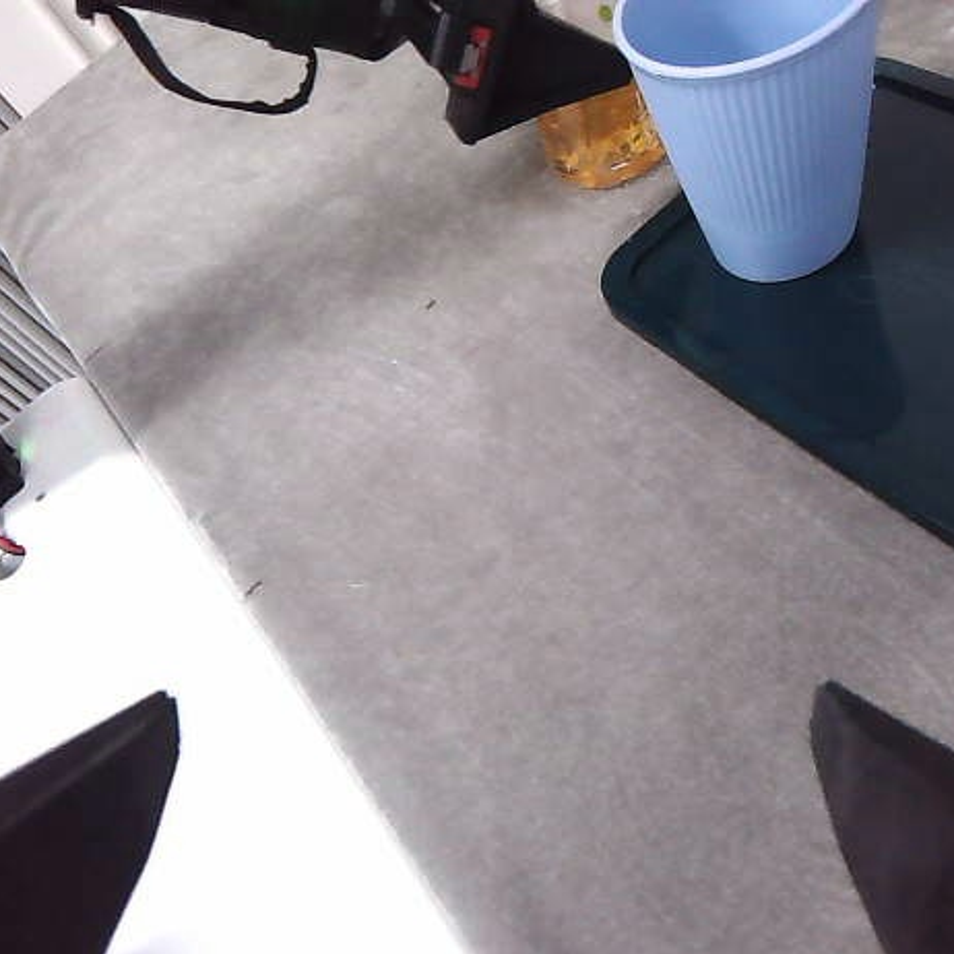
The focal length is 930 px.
which direction does the tray at x=940, y=362 need to be dragged to reach the bottle, right or left?
A: left
B: right
-> A
To be placed on the tray at x=940, y=362, does the bottle have to go down or up in the frame?
A: up
B: down
-> B
